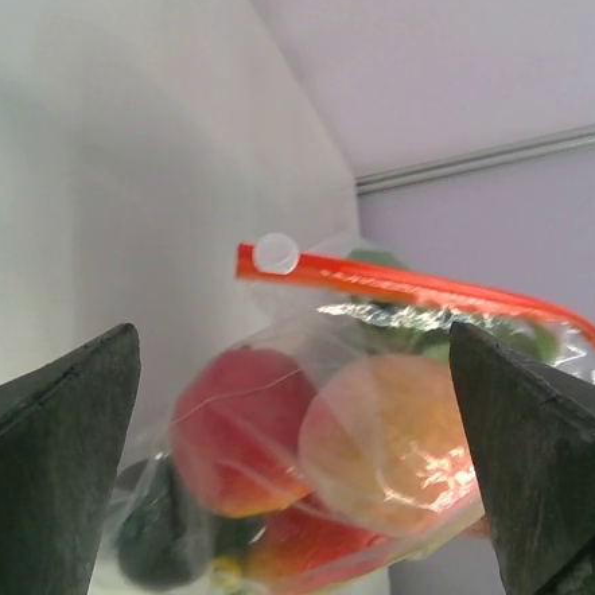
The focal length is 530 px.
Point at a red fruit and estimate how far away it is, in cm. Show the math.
Pixel: (238, 416)
Edges: (236, 517), (246, 348)
Size in the image = √((246 − 236)² + (517 − 348)²) = 169 px
True size ≈ 7.2 cm
Depth = focal length × true size / size in the image = 530 × 7.2 / 169 = 22.6 cm
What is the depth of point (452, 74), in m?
0.76
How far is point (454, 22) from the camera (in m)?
0.66
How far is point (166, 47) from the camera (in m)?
0.40
